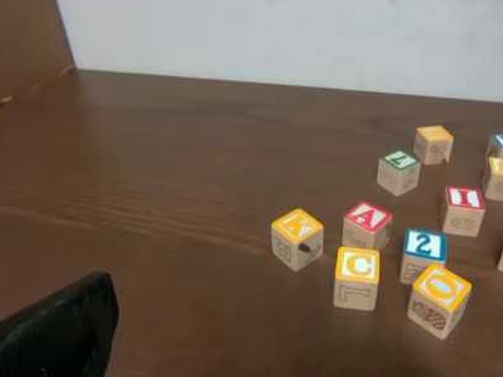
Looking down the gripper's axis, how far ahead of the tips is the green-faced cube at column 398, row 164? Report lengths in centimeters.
27.4 cm.
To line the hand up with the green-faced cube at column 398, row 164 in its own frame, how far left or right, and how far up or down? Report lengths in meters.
0.086 m to the right, 0.110 m down.
